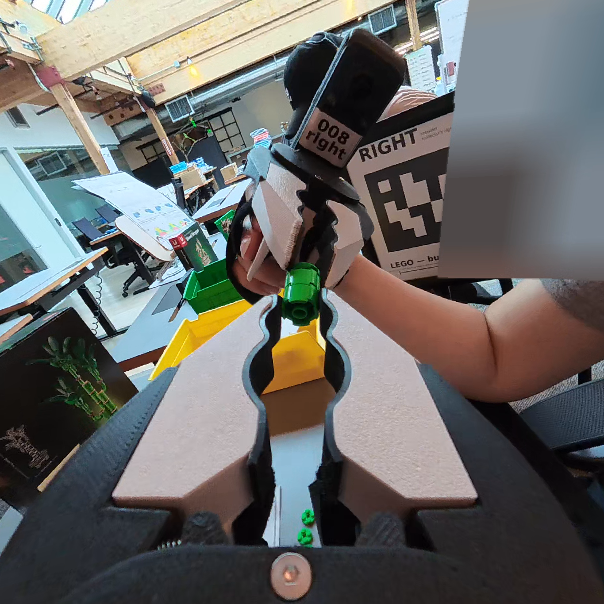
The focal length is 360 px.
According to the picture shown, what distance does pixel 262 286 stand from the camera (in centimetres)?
27.0

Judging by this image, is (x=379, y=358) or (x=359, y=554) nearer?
(x=359, y=554)

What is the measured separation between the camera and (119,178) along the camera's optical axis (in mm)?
1529

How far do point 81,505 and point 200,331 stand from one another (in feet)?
2.387

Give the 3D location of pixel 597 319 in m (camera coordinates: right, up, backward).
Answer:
(0.255, -0.017, -0.310)

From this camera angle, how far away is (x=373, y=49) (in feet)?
0.754

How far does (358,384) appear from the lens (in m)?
0.087

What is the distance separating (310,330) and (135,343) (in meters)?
0.573

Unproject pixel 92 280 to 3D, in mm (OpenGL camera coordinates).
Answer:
(-2865, 260, -4873)

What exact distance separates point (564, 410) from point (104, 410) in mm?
643

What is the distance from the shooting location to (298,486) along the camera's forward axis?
1.368ft

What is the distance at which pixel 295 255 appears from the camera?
162 millimetres

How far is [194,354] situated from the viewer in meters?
0.098

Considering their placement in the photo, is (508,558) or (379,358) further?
(379,358)

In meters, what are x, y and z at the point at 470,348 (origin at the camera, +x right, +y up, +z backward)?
(0.162, -0.047, -0.343)

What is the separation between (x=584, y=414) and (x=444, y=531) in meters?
0.563

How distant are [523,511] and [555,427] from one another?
0.530m

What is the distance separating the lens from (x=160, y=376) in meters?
0.091

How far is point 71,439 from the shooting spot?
1.442 ft

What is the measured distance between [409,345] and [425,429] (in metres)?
0.289
